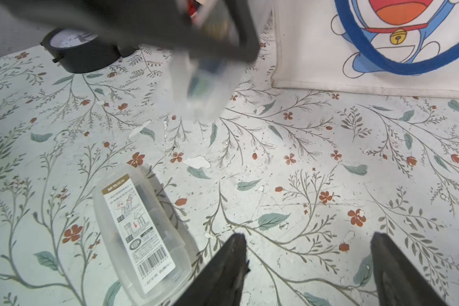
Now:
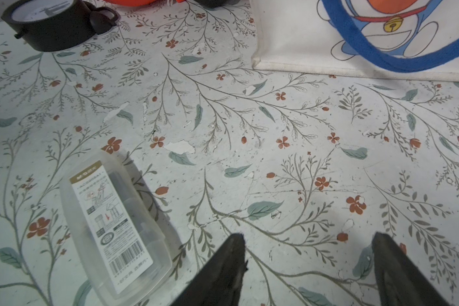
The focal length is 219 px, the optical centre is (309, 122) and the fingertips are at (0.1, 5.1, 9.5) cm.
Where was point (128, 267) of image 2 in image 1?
[153, 270]
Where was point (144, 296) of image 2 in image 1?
[166, 297]
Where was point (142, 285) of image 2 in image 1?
[165, 287]
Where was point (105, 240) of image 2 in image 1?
[133, 246]
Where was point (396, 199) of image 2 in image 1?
[393, 213]
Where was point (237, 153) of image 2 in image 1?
[248, 168]
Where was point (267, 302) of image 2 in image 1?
out of view
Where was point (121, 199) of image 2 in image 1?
[147, 209]
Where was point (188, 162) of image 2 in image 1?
[205, 176]
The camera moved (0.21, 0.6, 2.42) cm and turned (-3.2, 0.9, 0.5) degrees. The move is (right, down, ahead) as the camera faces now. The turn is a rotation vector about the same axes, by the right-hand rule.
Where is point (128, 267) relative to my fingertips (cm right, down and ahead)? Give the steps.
Same point in image 1: (153, 270)
Lens distortion: small
Without the rotation = (153, 270) rotated by (3.2, -0.9, -0.5) degrees = (155, 256)
Parallax in x = 155 - 128 = 27 px
Pixels from centre = 155 - 309 = -154 px
Depth = (focal length · move right - pixels from centre · move ahead) / parallax = (219 · 0.21 - (-154) · 2.42) / 27 = (45.99 - (-372.68)) / 27 = 418.67 / 27 = 15.5 cm
Right of the camera ≈ -12.8 cm
Down from the camera ≈ 9.6 cm
Offset = (right, down, depth) - fingertips = (-12.8, 9.6, 15.5) - (0.1, 5.1, 9.5) = (-12.9, 4.5, 6.0) cm
Would the fingertips close on that exact spot? no
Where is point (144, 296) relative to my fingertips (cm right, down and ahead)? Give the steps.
Same point in image 1: (166, 297)
Lens distortion: small
Without the rotation = (166, 297) rotated by (3.2, -0.9, -0.5) degrees = (169, 281)
Parallax in x = 169 - 144 = 25 px
Pixels from centre = 169 - 309 = -140 px
Depth = (focal length · move right - pixels from centre · move ahead) / parallax = (219 · 0.21 - (-140) · 2.42) / 25 = (45.99 - (-338.8)) / 25 = 384.79 / 25 = 15.4 cm
Right of the camera ≈ -11.6 cm
Down from the camera ≈ 11.4 cm
Offset = (right, down, depth) - fingertips = (-11.6, 11.4, 15.4) - (0.1, 5.1, 9.5) = (-11.7, 6.3, 5.9) cm
Would the fingertips close on that exact spot? no
